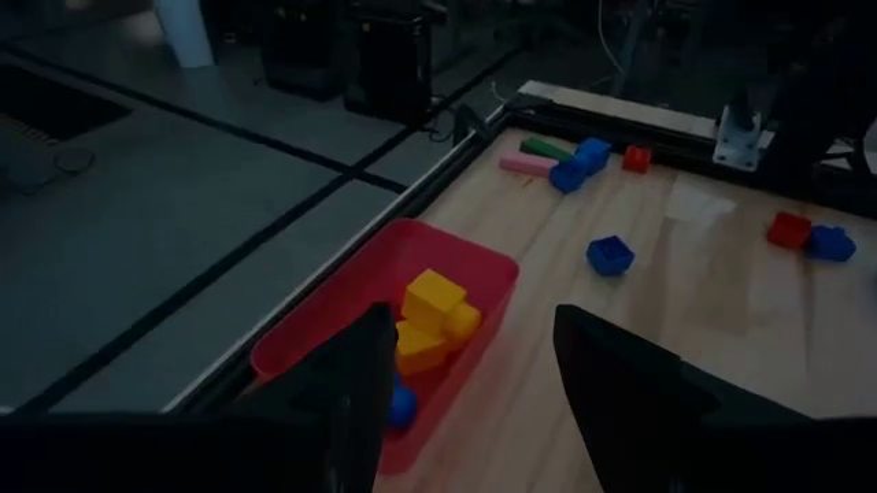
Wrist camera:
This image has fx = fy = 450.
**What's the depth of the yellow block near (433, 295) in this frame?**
From the lens, the yellow block near (433, 295) is about 33.8 centimeters away.

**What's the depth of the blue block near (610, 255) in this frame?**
From the lens, the blue block near (610, 255) is about 43.7 centimeters away.

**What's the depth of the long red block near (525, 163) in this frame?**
From the lens, the long red block near (525, 163) is about 58.1 centimeters away.

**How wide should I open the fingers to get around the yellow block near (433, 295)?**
The width of the yellow block near (433, 295) is 3.7 centimeters.

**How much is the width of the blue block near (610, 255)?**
The span of the blue block near (610, 255) from edge to edge is 3.8 centimeters.

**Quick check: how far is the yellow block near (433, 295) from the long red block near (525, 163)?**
The distance from the yellow block near (433, 295) to the long red block near (525, 163) is 30.7 centimeters.

